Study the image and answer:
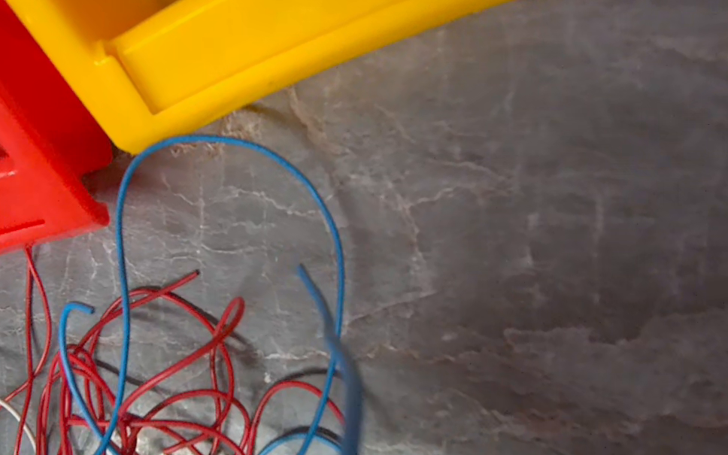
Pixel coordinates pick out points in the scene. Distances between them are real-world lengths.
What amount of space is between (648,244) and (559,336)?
30 mm

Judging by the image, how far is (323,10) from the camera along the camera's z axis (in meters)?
0.124

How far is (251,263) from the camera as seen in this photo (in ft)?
0.526

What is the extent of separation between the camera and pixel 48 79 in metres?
0.129

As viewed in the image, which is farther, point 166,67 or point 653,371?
point 653,371

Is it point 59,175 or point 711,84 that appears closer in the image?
point 59,175

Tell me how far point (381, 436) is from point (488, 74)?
100 millimetres

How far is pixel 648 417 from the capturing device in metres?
0.146

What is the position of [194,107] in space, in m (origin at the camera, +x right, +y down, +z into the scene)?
(-0.046, -0.030, 0.132)

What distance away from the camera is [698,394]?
0.476 ft

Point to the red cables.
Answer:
[147,437]

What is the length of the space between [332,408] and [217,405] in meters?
0.037

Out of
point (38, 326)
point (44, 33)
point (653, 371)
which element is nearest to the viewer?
point (44, 33)

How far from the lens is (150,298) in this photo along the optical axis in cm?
15.9

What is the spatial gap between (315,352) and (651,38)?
115mm

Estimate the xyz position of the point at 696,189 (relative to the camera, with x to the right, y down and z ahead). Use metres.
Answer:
(0.078, -0.007, 0.149)

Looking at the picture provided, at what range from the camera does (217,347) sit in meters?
0.159

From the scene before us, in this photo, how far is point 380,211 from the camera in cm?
15.7
